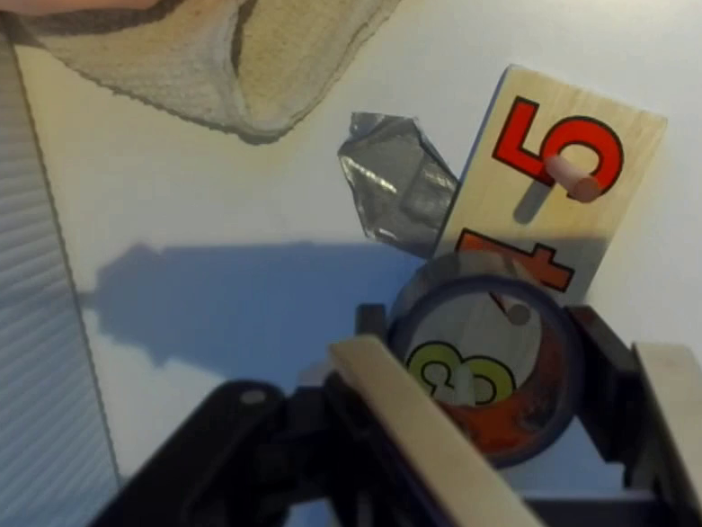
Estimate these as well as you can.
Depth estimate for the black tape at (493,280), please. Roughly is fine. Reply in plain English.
The range from the camera to the black tape at (493,280) is 16 cm.
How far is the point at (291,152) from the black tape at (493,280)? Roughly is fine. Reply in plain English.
The estimated distance from the black tape at (493,280) to the point at (291,152) is 11 cm.
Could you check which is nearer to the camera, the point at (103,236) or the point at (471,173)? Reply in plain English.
Comparing how far the point at (103,236) and the point at (471,173) are from the camera, the nearer is the point at (471,173).
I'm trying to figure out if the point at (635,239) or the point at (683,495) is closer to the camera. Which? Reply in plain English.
Comparing the point at (635,239) with the point at (683,495), the nearer to the camera is the point at (683,495).
